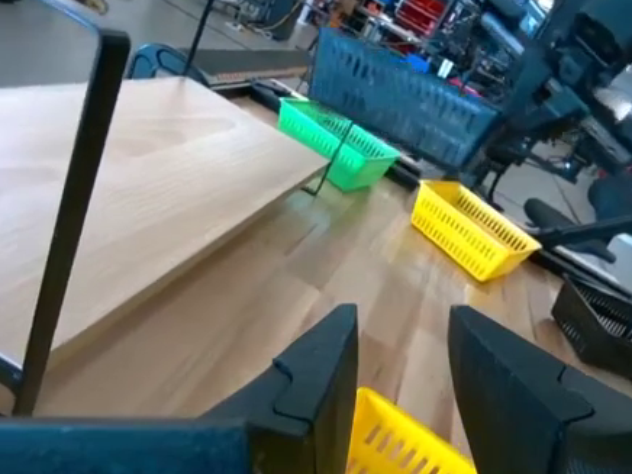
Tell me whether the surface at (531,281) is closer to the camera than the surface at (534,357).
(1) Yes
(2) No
2
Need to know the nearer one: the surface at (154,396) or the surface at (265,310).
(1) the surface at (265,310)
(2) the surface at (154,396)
2
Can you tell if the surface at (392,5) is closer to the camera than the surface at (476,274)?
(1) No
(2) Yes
1
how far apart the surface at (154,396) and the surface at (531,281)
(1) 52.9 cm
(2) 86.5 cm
1
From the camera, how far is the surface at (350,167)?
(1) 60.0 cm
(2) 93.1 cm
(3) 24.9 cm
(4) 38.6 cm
1
